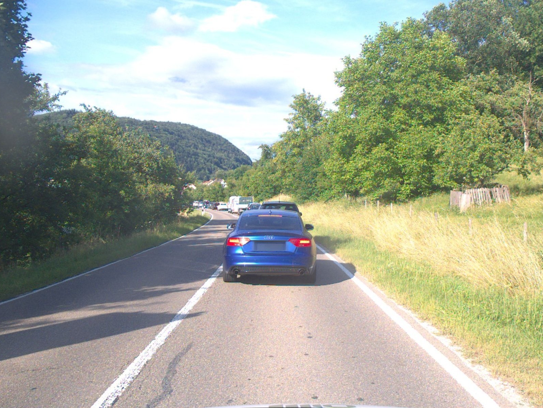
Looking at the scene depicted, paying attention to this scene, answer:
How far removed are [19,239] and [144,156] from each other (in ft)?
65.3

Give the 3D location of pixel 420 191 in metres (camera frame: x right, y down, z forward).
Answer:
(10.39, -0.85, 38.04)

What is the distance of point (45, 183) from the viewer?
579 inches

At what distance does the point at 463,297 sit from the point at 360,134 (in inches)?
1079

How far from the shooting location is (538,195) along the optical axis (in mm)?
26997

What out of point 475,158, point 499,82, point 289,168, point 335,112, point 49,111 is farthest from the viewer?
point 289,168

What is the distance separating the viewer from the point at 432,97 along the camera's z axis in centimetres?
3416

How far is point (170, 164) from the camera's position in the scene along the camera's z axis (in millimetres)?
36366

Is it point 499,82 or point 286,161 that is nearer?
point 499,82

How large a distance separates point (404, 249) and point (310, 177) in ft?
149

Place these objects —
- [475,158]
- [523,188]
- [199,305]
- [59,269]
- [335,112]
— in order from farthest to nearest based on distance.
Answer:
1. [335,112]
2. [523,188]
3. [475,158]
4. [59,269]
5. [199,305]

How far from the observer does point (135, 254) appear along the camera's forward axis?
16636mm

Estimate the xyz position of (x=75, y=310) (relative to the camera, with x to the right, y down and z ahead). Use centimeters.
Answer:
(-277, 143, 784)

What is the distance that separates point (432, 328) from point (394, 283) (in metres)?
3.04

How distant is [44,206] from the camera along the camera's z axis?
46.0 feet

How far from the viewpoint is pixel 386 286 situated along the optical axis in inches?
399

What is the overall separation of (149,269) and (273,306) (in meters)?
5.30

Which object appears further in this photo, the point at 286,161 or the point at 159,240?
the point at 286,161

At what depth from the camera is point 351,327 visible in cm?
693

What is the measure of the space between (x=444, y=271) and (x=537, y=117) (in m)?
38.5

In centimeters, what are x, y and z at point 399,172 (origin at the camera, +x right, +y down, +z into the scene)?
(822, -193, 3501)

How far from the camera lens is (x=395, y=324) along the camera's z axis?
707 centimetres

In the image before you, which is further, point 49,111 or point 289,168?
point 289,168
